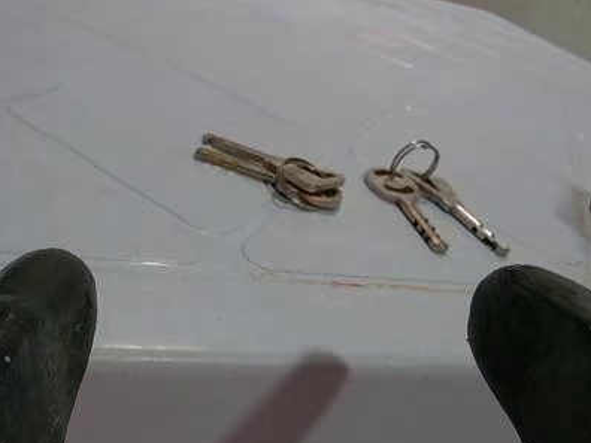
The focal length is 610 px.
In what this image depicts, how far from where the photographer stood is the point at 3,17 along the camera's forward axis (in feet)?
1.032

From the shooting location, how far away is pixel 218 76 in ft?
1.051

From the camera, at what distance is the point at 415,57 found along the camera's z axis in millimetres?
507

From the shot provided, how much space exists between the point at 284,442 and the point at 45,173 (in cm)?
11.1

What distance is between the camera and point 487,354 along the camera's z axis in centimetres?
10.0

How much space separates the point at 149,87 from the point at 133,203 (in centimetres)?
11.1

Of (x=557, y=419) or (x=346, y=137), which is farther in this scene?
(x=346, y=137)

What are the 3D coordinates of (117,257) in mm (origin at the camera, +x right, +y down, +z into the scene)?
(-49, 10, 160)

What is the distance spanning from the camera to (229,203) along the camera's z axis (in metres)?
0.204

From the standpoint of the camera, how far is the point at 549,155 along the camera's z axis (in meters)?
0.362

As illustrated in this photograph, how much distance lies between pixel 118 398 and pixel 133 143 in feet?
0.380

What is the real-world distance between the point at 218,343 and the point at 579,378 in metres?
0.086

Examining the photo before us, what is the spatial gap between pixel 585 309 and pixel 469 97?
1.227ft

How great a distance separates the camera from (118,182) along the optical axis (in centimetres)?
19.5

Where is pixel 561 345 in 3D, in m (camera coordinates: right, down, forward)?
(0.035, 0.016, 0.082)

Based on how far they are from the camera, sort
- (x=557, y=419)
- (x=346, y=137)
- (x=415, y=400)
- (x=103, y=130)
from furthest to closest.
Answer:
(x=346, y=137)
(x=103, y=130)
(x=415, y=400)
(x=557, y=419)

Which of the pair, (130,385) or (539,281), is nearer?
(539,281)

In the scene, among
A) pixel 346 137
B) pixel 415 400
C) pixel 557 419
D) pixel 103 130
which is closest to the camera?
pixel 557 419

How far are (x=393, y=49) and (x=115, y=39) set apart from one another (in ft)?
0.846

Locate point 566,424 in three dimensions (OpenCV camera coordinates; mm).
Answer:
(35, 26, 79)

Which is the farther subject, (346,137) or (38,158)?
(346,137)

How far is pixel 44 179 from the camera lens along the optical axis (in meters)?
0.182

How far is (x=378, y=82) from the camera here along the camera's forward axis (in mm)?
402
